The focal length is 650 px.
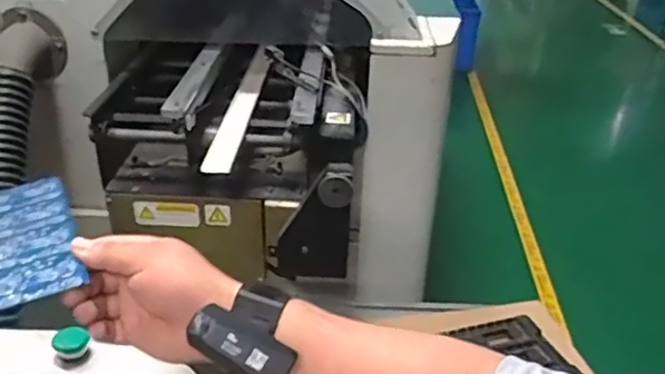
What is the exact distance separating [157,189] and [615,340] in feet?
6.61

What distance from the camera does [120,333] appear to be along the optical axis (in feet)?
1.64

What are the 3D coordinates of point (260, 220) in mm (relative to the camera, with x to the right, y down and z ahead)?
(-111, 53, 986)

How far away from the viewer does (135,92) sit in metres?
1.14

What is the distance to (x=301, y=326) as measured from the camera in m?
0.45

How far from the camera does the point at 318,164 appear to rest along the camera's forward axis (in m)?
0.96

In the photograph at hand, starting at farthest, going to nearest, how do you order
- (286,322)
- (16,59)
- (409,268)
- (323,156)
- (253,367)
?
(409,268)
(16,59)
(323,156)
(286,322)
(253,367)

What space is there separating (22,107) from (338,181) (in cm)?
49.7

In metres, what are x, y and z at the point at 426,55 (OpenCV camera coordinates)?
(0.145, -0.205, 1.045)

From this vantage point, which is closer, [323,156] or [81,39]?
[323,156]

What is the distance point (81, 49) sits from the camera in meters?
1.08

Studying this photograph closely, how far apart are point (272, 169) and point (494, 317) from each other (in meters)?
0.42

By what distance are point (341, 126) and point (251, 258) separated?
25.2 cm

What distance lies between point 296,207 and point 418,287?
370 mm

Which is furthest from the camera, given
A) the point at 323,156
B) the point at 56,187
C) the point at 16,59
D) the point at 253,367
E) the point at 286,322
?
the point at 16,59

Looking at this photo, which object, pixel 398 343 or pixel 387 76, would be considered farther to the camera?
pixel 387 76

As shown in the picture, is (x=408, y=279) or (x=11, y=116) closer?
(x=11, y=116)

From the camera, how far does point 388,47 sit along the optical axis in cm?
103.7

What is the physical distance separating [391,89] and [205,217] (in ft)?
1.21

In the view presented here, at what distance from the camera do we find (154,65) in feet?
3.83

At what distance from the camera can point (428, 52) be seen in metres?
1.04

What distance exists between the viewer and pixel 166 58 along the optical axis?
3.828ft

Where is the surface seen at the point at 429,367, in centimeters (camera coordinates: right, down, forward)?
(6.5, 12.2, 43.0)
